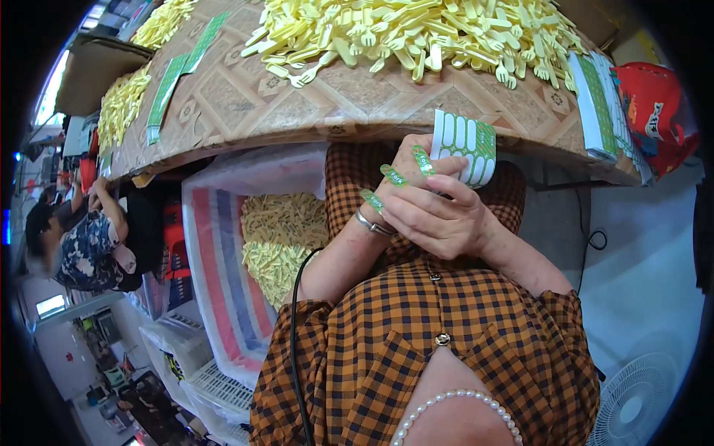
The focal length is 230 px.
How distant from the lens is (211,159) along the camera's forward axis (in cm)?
110.0

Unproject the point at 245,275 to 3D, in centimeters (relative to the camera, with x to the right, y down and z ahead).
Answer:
(-57.1, 19.2, 103.3)

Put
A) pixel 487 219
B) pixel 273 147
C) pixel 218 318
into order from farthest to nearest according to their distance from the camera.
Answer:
pixel 218 318, pixel 273 147, pixel 487 219

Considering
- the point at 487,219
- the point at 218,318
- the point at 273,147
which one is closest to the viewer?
the point at 487,219

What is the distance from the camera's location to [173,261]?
3.895 feet

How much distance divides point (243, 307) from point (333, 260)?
0.91 metres

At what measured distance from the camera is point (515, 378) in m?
0.14

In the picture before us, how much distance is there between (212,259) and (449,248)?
938mm

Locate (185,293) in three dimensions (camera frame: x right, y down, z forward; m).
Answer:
(-1.256, 0.411, 1.263)

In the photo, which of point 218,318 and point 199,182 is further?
point 218,318

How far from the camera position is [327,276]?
0.30 m

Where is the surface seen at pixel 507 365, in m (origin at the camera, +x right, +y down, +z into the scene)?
(0.137, 0.120, 0.157)

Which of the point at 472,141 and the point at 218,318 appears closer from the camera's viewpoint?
the point at 472,141

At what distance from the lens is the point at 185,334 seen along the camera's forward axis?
1082 millimetres

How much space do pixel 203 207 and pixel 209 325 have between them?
49.1 cm

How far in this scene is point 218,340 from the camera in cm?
74.3

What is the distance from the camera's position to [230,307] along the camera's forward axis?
87.5 centimetres

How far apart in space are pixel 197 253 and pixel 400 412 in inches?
34.96

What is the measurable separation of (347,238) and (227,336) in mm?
867

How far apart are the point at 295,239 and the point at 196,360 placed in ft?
3.66

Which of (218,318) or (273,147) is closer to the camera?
(273,147)

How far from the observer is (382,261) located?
400 mm

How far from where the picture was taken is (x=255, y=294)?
3.519 ft
